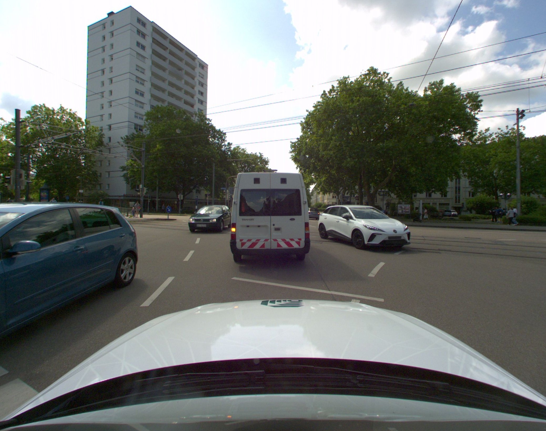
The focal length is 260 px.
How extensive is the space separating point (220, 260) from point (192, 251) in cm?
185

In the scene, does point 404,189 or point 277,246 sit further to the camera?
point 404,189

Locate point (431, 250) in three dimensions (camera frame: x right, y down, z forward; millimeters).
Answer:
(5352, 1143, 8536)

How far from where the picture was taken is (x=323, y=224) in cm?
1124

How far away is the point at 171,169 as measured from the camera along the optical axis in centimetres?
4559

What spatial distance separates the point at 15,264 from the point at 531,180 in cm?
6232

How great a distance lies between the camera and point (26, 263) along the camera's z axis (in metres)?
2.95

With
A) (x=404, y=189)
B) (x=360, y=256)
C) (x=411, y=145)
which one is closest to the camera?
(x=360, y=256)

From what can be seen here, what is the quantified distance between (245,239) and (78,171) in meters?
63.4

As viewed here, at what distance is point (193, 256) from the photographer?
24.7 ft

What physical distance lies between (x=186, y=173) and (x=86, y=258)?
48.1 m

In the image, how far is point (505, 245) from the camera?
9921 millimetres

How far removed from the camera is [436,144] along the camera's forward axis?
25.6 metres

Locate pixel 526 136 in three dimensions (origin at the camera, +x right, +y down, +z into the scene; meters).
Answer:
(46.39, -14.33, 45.04)

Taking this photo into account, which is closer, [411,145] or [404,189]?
[411,145]

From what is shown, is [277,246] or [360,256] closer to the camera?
[277,246]

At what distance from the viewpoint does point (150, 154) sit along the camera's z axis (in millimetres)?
49488

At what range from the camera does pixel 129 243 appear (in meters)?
4.98

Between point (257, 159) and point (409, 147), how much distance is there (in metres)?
55.3

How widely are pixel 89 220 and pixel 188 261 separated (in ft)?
10.4

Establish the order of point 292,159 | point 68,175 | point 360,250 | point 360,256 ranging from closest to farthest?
1. point 360,256
2. point 360,250
3. point 292,159
4. point 68,175

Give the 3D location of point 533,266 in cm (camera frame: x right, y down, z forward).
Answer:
(660, 125, 639)

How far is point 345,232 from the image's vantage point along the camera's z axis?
9522 millimetres
